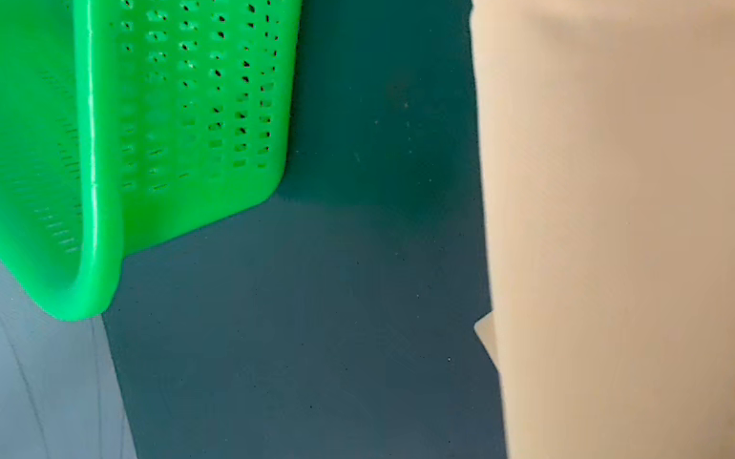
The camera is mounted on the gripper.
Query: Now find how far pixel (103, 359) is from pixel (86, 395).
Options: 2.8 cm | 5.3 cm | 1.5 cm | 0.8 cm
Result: 2.8 cm
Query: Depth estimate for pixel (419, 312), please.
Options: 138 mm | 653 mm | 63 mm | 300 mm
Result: 300 mm
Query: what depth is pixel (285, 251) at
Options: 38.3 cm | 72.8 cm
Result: 38.3 cm
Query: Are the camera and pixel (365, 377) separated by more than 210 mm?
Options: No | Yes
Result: Yes
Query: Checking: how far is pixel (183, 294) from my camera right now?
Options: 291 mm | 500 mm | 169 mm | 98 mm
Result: 500 mm
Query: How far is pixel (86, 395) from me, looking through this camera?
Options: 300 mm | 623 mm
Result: 623 mm
